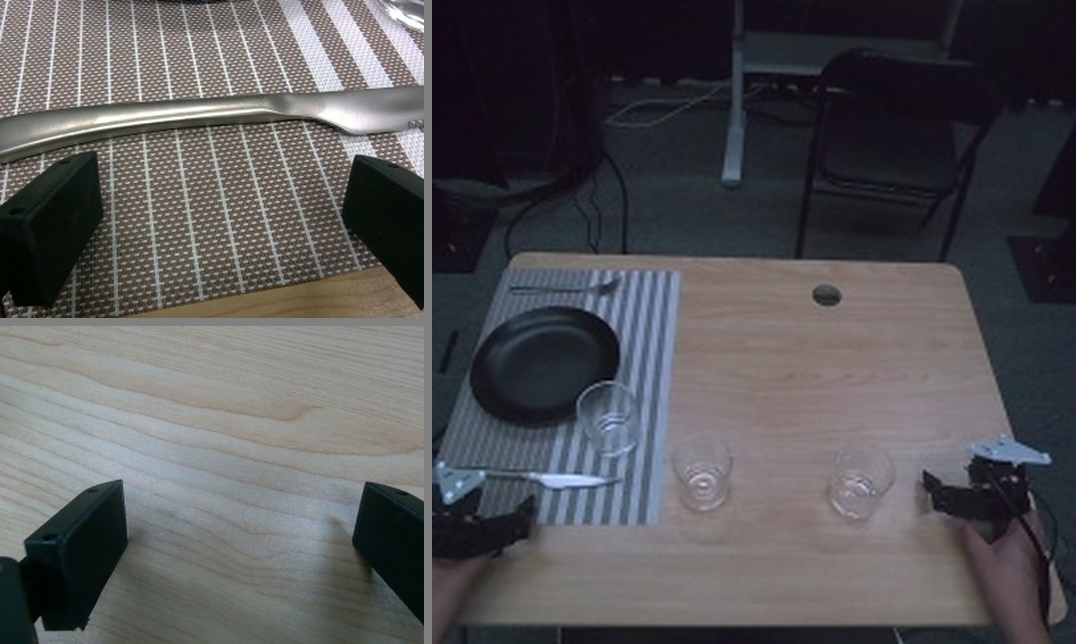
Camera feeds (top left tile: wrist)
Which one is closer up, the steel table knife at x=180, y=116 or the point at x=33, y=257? The point at x=33, y=257 is the nearer one.
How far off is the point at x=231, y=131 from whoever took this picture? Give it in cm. The depth is 11.6 cm.
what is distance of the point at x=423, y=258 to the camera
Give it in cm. 6.7 cm from the camera.
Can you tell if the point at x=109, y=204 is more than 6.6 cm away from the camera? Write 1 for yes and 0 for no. 1
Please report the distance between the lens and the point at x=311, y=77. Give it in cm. Estimated at 13.1 cm.
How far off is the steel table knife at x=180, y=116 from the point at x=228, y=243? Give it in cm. approx 5.1 cm
